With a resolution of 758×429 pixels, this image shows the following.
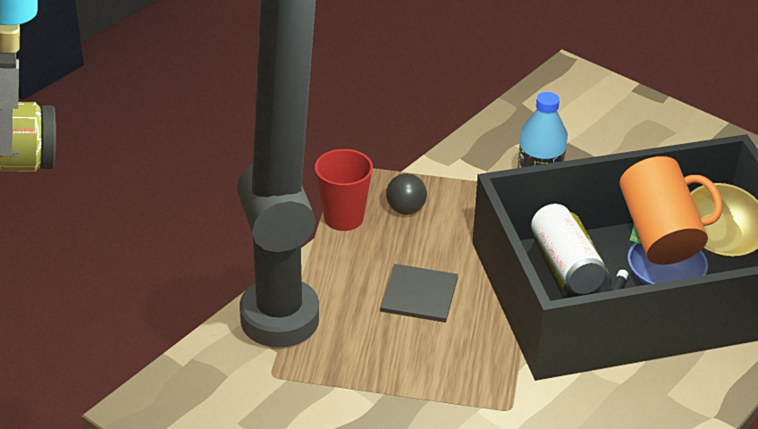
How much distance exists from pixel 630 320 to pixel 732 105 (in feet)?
5.460

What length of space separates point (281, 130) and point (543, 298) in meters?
0.369

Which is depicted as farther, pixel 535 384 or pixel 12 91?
pixel 535 384

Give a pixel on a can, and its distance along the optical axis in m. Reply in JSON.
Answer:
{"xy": [568, 249], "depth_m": 1.784}

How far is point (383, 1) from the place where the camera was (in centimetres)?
361.3

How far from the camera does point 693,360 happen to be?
5.965 feet

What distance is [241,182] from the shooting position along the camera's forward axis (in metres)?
1.736

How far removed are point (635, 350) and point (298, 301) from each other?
419mm

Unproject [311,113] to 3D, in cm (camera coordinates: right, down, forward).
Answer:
(-15.0, -22.5, 325.4)

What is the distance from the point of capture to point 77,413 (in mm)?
2568

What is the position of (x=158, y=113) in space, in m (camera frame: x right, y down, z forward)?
(-0.488, -0.224, 3.245)

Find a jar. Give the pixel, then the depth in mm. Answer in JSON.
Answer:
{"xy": [31, 138], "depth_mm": 1533}

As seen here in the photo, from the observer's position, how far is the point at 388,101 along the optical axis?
329.3cm

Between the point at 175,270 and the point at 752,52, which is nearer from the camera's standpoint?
the point at 175,270

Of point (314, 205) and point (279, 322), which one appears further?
point (314, 205)

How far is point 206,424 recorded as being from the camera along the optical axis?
1.726m

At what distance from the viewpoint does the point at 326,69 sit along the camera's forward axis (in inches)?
133.27

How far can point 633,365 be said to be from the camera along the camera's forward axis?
5.937 ft

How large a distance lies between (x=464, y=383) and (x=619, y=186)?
373 millimetres
